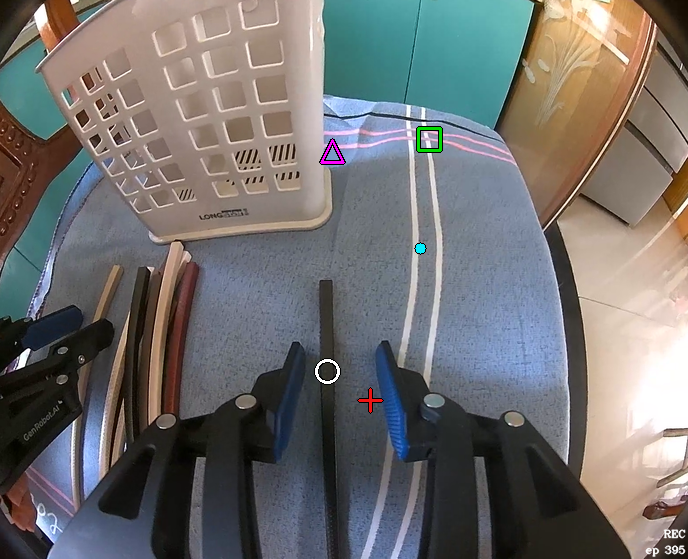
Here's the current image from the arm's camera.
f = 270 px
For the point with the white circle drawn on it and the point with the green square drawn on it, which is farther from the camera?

the point with the green square drawn on it

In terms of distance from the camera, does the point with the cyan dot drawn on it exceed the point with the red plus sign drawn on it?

yes

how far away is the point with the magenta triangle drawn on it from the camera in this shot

19.2 cm

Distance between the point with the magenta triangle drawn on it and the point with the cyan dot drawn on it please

10.5 cm

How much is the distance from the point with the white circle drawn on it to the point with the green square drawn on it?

17.9 cm

